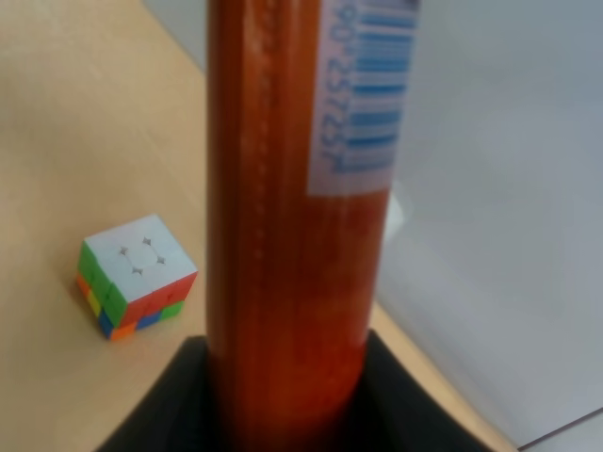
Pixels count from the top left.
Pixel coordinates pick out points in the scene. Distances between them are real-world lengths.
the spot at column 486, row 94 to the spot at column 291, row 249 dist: 37.4 centimeters.
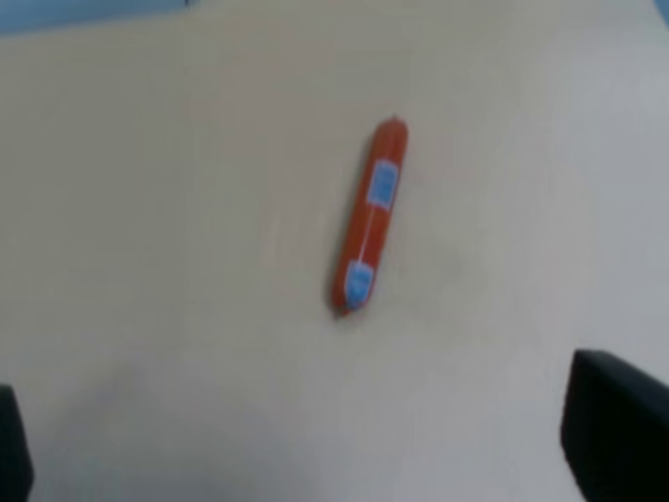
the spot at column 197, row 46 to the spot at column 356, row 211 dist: 23.2 centimeters.
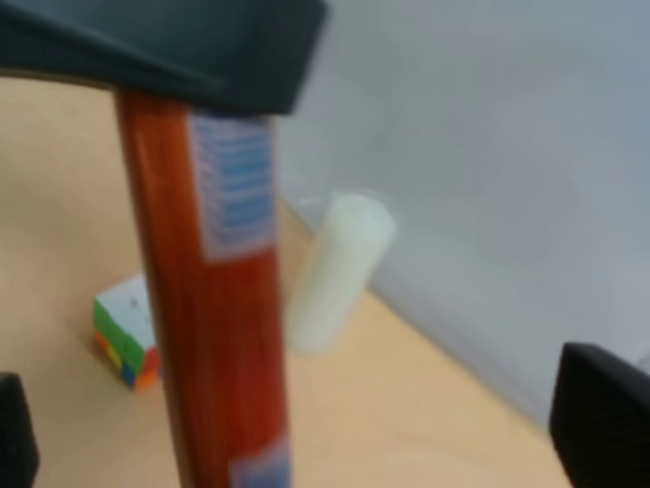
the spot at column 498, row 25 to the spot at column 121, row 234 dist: 34.7 centimeters.
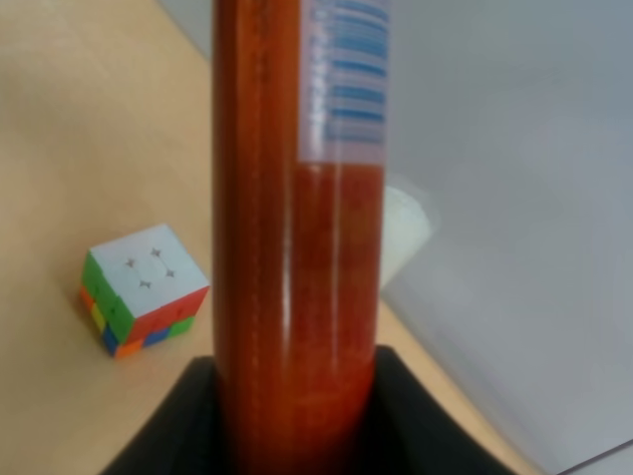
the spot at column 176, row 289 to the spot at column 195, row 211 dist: 13.8 centimeters.
